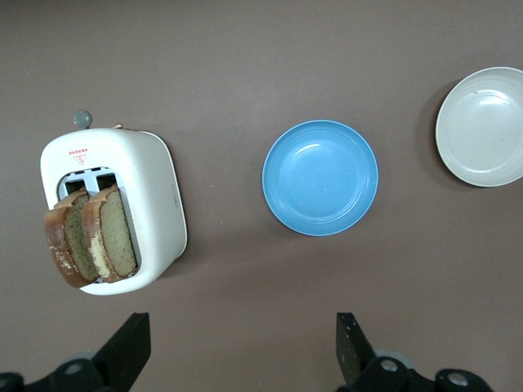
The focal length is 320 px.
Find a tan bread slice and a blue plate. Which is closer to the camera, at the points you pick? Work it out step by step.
Tan bread slice: at (64, 232), depth ≈ 34.3 cm
Blue plate: at (320, 167), depth ≈ 55.7 cm
Comparison: 34.3 < 55.7
Closer: tan bread slice
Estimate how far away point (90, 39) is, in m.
0.532
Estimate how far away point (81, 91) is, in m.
0.544
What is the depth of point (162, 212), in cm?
45.5
